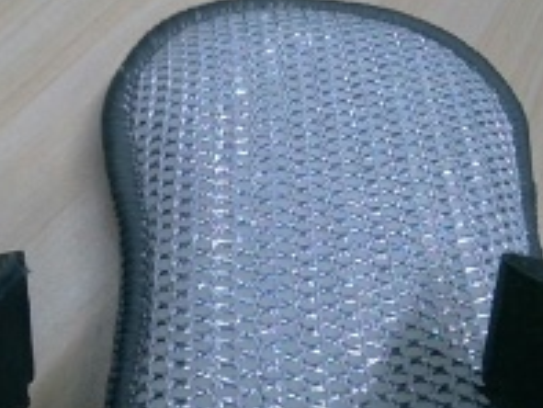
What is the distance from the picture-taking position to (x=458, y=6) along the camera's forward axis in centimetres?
19.4

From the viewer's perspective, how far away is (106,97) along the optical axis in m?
0.14

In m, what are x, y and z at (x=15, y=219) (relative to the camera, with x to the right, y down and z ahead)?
(-0.055, 0.003, 0.124)

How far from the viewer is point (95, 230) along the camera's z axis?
127 millimetres

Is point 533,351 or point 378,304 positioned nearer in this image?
point 533,351

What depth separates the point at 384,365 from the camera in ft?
0.36

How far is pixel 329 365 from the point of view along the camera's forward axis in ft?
0.35

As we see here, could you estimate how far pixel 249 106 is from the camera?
0.14 m

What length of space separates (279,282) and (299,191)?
2.2 centimetres

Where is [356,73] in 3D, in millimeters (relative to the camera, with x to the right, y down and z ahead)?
(20, -31, 148)

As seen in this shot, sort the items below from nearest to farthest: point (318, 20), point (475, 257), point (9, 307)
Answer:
1. point (9, 307)
2. point (475, 257)
3. point (318, 20)

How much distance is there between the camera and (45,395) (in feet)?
0.35

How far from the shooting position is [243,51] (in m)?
0.14

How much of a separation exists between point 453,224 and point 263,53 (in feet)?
0.19

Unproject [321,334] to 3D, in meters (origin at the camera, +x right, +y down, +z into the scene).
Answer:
(0.009, 0.024, 0.110)

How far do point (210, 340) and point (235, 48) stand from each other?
0.238 feet

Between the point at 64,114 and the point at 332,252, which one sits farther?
the point at 64,114

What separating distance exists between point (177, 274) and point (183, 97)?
4.3cm

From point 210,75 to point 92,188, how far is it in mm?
38

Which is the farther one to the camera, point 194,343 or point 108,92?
point 108,92

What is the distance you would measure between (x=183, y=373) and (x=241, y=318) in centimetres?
1.5

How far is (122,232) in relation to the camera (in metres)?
0.12

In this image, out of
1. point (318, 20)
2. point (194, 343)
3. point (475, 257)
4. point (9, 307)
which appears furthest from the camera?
point (318, 20)
